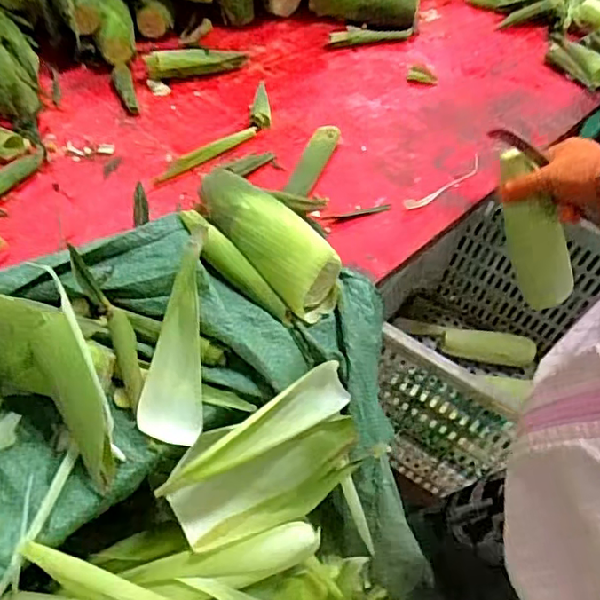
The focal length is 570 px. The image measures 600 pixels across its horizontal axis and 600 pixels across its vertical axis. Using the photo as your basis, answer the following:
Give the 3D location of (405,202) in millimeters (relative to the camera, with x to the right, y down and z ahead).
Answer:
(124, -109, 691)

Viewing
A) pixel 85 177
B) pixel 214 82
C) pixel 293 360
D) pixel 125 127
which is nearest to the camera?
pixel 293 360

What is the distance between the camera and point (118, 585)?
40.8cm

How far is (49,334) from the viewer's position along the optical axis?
0.429 m

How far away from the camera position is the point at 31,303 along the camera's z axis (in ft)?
1.528

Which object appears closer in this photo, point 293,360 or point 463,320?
point 293,360

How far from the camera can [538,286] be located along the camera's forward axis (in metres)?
1.058

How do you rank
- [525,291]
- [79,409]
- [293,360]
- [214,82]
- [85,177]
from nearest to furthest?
[79,409] → [293,360] → [85,177] → [214,82] → [525,291]

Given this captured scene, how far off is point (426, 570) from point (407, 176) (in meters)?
0.468

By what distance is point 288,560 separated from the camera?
1.558 ft

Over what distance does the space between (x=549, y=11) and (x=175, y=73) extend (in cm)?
64.5

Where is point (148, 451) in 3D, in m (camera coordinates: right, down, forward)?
(-0.125, 0.127, 0.454)

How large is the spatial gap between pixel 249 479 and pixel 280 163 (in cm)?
40.4

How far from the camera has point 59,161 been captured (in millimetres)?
704

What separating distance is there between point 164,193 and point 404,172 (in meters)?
0.298

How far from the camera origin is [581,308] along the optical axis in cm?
102.4

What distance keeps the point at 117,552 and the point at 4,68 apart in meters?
0.627

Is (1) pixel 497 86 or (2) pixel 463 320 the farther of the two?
(2) pixel 463 320

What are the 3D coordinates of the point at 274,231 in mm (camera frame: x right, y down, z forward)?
(-24, -60, 543)

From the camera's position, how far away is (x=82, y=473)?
0.427 m

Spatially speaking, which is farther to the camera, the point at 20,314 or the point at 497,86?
the point at 497,86

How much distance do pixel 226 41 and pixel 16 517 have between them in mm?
763

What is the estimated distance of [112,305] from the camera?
20.54 inches
